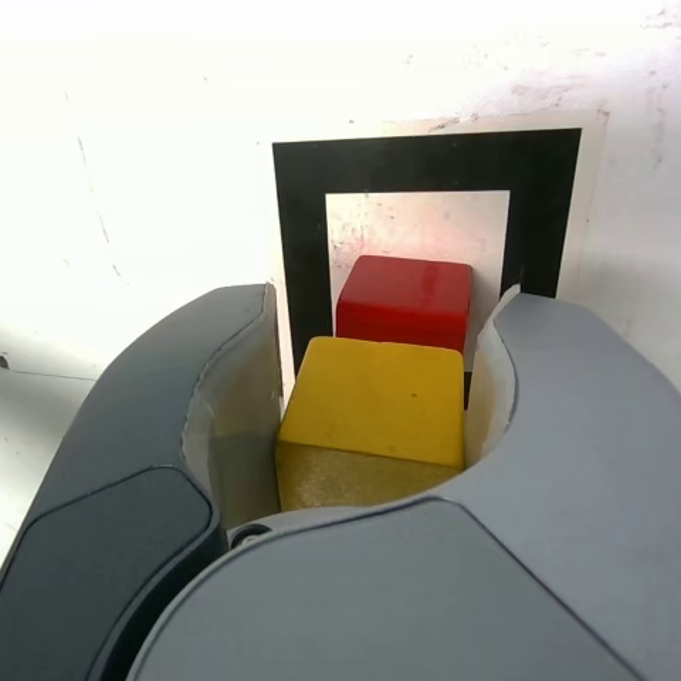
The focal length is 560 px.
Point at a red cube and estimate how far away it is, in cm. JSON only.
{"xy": [395, 298], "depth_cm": 17.2}
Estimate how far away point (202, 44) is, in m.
0.185
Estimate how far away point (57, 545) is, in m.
0.067
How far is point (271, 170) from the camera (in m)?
0.199
